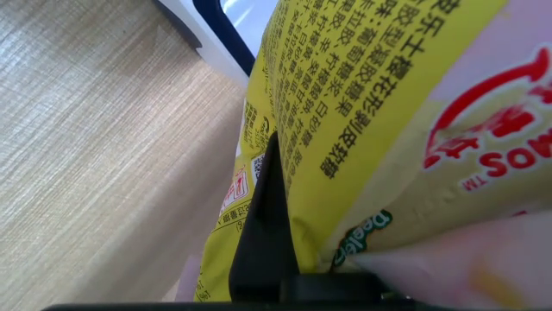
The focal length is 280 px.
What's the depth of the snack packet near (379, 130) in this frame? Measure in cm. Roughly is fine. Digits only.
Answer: 6
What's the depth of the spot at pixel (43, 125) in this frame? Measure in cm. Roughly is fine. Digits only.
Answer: 17
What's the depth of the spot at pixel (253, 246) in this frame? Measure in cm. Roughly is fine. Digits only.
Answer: 7
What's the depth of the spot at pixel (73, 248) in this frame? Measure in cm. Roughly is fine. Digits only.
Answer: 25
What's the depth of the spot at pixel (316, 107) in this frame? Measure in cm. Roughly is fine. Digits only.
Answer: 7
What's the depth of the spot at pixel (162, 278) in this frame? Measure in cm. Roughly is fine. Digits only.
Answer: 43
